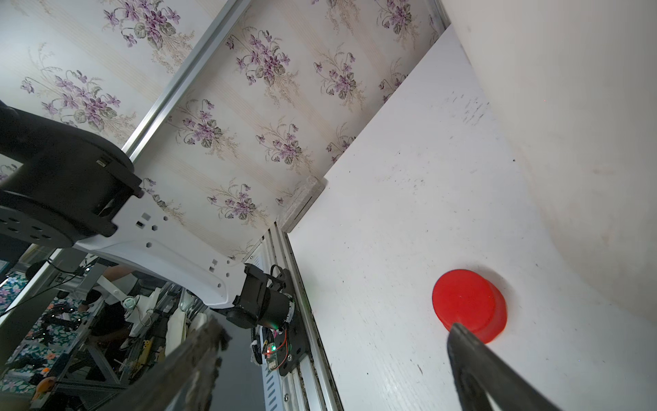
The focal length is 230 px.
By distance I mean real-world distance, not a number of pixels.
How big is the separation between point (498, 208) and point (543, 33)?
0.947 ft

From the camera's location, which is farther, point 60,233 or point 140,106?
point 140,106

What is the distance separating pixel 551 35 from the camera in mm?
69

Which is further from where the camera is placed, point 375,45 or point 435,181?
point 375,45

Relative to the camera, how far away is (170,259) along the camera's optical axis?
315mm

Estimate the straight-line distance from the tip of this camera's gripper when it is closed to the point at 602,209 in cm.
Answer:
14.4

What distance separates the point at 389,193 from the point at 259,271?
11.33 inches

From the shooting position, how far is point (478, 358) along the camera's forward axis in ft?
0.244

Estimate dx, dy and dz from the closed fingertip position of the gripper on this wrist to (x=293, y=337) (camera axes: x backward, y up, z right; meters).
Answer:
(-0.322, -0.174, -0.068)

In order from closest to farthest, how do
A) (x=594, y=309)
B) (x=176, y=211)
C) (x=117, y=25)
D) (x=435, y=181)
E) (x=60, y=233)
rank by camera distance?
(x=594, y=309) → (x=60, y=233) → (x=435, y=181) → (x=117, y=25) → (x=176, y=211)

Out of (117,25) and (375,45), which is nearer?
(117,25)

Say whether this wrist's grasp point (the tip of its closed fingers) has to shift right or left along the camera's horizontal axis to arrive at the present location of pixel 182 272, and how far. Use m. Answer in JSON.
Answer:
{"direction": "left", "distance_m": 0.210}

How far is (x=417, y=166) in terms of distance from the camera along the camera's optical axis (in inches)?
17.37

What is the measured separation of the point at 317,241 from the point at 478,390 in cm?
46.5

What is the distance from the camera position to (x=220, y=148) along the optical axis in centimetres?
60.1

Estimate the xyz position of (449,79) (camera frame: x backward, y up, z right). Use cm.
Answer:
(-51.1, 25.8, 26.2)

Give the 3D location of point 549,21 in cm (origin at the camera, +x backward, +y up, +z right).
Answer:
(-6.6, 4.9, 6.3)

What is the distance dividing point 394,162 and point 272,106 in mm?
347

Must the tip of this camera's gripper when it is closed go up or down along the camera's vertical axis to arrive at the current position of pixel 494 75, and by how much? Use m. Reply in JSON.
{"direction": "up", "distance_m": 0.105}

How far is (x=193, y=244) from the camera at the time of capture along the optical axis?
34.7 centimetres

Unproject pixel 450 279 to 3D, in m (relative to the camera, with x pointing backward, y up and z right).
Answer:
(-0.271, -0.083, 0.141)

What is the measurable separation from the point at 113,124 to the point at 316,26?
509 mm

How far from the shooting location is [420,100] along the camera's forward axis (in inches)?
21.35

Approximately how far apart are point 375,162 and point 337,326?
33.3 cm

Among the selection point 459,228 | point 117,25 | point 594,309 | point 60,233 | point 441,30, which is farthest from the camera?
point 441,30

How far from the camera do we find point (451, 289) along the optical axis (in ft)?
0.866

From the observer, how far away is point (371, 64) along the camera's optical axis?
0.646m
